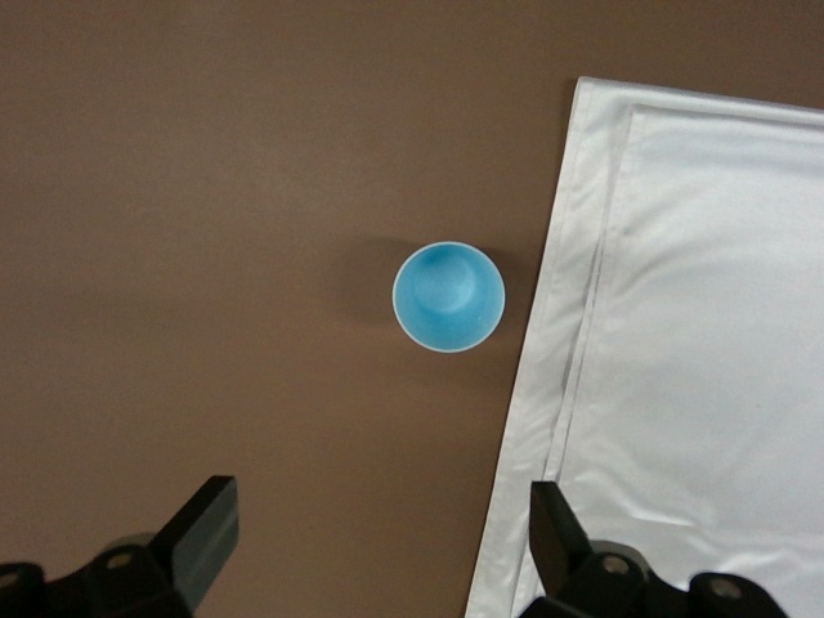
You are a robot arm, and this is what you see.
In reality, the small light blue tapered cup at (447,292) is 83 mm wide.
